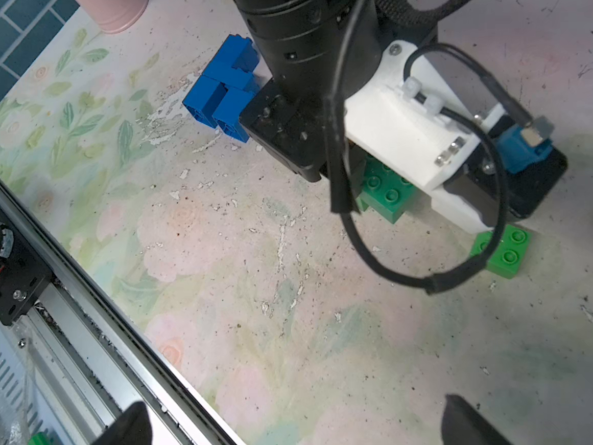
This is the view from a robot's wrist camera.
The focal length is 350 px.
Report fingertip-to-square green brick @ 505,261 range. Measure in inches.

~8.6 inches

